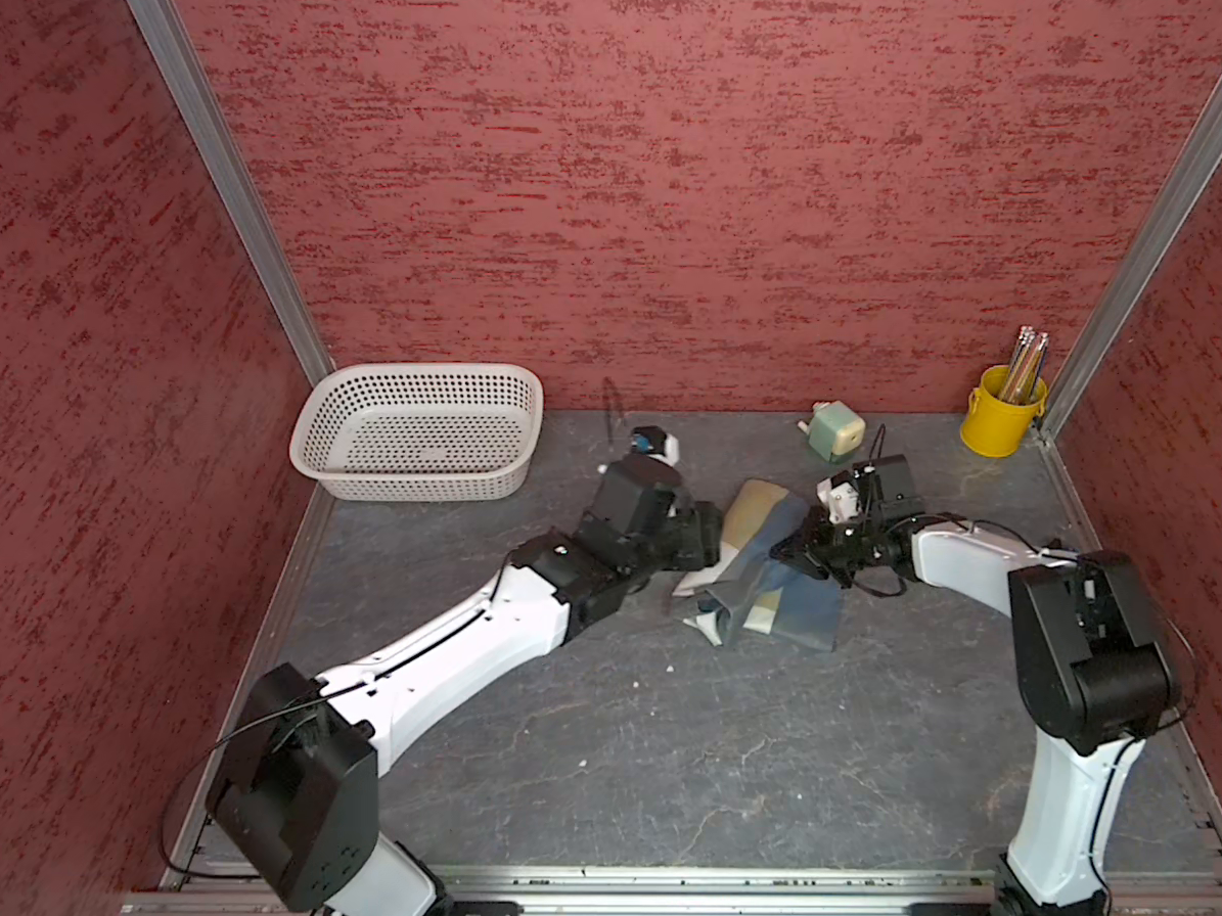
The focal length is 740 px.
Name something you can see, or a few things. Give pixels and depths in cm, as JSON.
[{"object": "blue beige white patchwork pillowcase", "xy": [745, 588], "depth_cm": 93.5}, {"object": "white perforated plastic basket", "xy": [456, 428], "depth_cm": 121.1}, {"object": "green pencil sharpener", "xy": [833, 431], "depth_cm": 112.3}]
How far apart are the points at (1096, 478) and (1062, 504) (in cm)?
6.9
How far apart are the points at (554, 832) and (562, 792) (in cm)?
4.5
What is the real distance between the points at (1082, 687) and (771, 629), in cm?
47.2
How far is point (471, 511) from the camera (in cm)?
110.8
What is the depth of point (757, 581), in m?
0.943
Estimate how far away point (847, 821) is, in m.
0.837
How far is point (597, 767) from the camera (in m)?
0.872
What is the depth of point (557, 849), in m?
0.814
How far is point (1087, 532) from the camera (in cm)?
116.0
